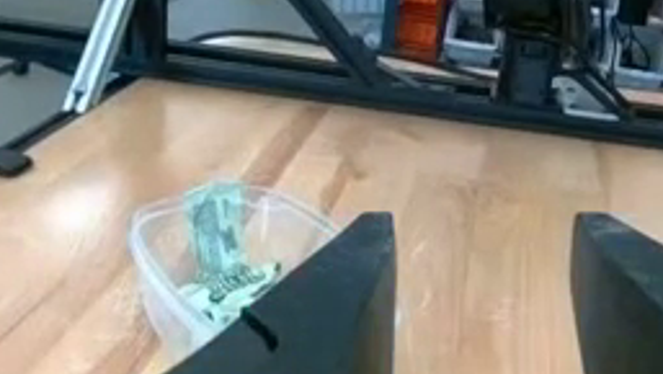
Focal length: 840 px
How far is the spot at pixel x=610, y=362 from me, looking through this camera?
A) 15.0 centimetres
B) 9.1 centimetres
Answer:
B
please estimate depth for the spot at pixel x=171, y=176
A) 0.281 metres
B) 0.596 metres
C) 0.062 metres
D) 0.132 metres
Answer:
B
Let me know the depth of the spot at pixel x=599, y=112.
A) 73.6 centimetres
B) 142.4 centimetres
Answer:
A
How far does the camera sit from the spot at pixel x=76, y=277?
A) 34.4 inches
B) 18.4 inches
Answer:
B
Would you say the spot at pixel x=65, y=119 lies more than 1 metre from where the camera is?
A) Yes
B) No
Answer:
B
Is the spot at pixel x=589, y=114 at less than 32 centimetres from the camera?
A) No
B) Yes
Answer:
A
